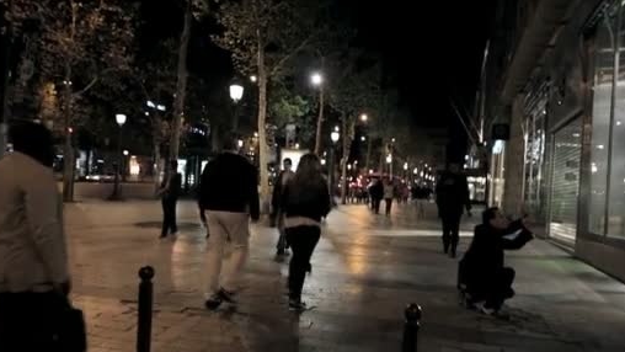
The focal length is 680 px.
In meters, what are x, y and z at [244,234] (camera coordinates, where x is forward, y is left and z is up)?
(7.30, 0.74, -0.63)

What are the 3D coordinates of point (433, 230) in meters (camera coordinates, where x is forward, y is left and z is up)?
(20.64, -3.70, -1.67)

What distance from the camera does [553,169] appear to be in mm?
17824

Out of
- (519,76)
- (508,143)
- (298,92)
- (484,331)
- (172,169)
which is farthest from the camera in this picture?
(298,92)

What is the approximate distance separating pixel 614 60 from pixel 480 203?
37431 mm

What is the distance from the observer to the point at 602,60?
12727mm

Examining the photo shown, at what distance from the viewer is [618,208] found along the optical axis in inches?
441

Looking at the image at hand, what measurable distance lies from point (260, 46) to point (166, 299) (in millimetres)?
17124

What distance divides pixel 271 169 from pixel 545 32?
18.2 m

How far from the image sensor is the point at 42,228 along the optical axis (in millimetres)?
3352

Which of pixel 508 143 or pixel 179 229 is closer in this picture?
pixel 179 229

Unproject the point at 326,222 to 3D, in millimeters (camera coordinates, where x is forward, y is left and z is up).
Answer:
(22207, -464, -1515)

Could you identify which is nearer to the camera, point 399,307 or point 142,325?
point 142,325

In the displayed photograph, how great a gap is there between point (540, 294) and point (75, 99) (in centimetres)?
2464

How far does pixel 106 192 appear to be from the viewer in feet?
111

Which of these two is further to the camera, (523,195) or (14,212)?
(523,195)

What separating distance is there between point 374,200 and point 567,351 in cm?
2517

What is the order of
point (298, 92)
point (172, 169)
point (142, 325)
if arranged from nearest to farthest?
point (142, 325)
point (172, 169)
point (298, 92)

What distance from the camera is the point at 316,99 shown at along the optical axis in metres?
37.9

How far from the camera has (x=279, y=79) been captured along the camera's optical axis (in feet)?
97.9

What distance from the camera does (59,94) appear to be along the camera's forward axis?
3090 cm

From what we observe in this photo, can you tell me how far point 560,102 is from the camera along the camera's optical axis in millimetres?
16715

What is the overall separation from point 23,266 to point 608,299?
7.84 m
